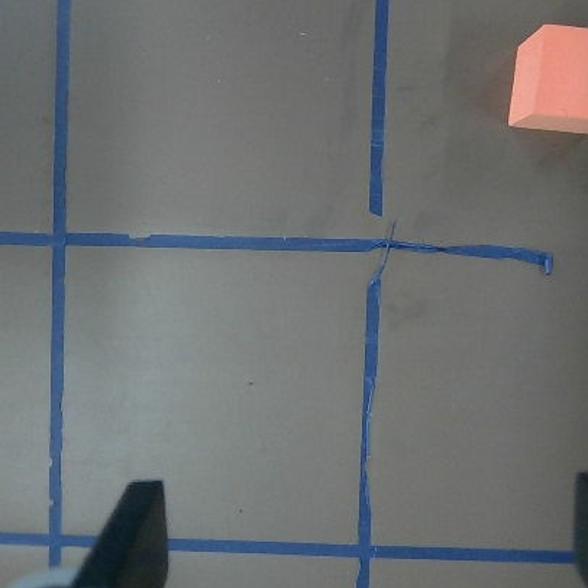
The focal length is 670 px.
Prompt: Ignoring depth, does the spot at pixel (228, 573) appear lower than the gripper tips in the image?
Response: yes

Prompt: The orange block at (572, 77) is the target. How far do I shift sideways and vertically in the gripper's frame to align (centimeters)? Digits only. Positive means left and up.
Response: [-15.5, 14.2]

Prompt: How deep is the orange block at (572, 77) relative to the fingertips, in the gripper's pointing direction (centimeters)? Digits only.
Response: 30.2

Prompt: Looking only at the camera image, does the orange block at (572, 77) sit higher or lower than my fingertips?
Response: higher

